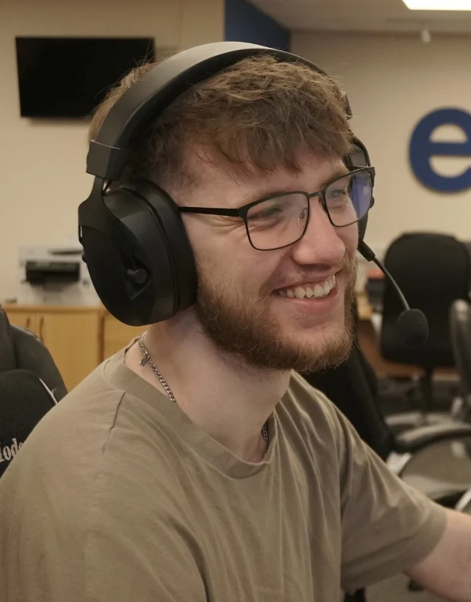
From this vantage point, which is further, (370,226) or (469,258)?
(370,226)

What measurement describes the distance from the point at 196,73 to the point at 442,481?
1654mm

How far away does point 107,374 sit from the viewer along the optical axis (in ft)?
2.77

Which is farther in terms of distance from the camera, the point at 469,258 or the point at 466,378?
the point at 469,258

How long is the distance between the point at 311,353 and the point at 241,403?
0.12 metres

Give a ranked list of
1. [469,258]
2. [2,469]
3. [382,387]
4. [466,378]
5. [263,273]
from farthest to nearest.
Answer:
[382,387] → [469,258] → [466,378] → [2,469] → [263,273]

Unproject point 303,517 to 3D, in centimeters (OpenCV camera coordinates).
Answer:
(9, 29, 92)

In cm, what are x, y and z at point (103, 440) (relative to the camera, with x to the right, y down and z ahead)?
(-14, 15, 73)

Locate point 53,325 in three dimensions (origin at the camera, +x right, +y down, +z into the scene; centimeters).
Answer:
(-102, 14, 379)

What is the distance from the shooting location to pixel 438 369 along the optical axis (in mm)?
4584

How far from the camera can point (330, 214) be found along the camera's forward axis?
810 millimetres

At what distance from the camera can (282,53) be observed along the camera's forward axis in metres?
0.85

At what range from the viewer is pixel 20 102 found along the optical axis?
426 cm

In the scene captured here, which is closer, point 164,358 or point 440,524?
point 164,358

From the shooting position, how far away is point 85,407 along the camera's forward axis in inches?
30.5

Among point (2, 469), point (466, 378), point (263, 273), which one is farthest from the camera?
point (466, 378)

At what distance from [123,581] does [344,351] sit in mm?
373

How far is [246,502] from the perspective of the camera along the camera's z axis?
820 mm

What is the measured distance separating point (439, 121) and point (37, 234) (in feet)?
10.4

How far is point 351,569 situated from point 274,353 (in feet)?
1.48

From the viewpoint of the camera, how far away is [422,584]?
3.42ft

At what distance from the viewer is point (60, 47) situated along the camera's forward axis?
4194mm

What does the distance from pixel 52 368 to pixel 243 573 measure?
0.46 m
